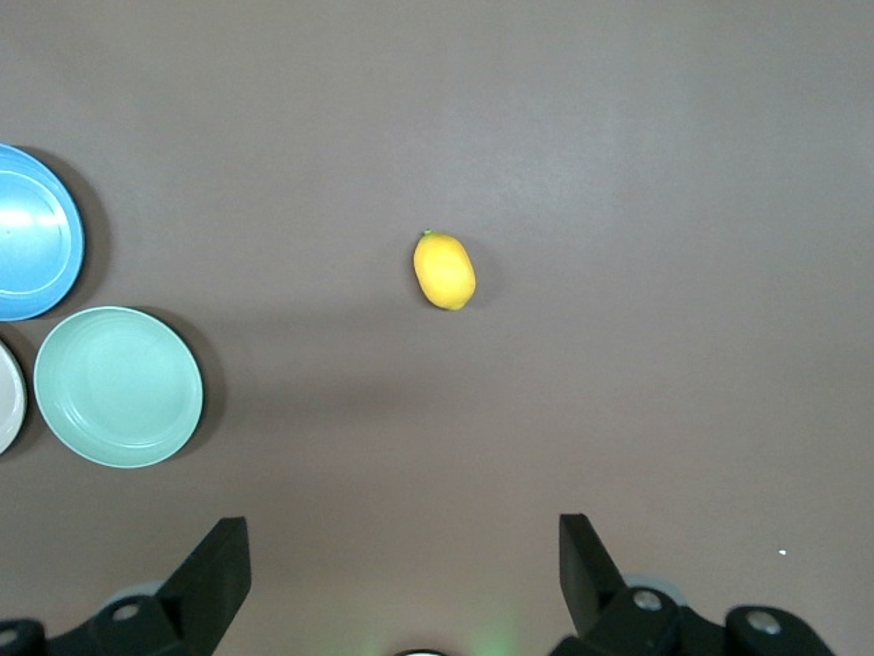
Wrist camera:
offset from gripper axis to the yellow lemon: Right 1.6 centimeters, then up 8.4 centimeters.
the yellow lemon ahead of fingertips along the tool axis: 40.6 centimeters.
